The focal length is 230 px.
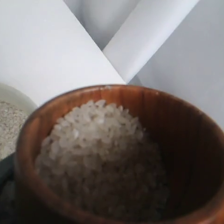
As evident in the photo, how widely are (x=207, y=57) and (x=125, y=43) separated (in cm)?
13.4

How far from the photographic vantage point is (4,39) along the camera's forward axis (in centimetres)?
34.2

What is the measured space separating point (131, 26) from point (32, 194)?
351 mm

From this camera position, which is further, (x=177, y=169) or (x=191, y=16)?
(x=191, y=16)

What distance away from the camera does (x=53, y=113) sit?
9.6 centimetres

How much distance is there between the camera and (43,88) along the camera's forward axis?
0.33 meters

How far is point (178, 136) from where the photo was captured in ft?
0.35

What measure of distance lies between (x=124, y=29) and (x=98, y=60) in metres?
0.07

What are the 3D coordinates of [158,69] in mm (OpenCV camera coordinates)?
(88, -81, 438)

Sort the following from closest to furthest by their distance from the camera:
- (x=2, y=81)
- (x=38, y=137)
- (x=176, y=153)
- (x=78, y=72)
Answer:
(x=38, y=137)
(x=176, y=153)
(x=2, y=81)
(x=78, y=72)

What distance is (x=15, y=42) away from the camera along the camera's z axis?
0.35 m

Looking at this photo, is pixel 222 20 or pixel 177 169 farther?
pixel 222 20

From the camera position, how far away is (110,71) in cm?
41.4

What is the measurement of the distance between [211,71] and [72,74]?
22.3 centimetres

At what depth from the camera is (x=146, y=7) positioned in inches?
13.38

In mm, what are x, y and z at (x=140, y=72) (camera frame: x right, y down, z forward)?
(59, -83, 472)

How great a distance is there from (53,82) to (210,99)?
257 millimetres

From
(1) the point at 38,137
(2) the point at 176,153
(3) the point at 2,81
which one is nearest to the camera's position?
(1) the point at 38,137

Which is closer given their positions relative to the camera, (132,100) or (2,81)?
(132,100)

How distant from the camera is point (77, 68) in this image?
14.95 inches

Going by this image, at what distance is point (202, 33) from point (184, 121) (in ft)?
0.97

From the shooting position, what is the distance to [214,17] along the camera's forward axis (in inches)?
12.96

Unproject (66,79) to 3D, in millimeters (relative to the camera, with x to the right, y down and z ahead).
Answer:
(-71, -52, 359)
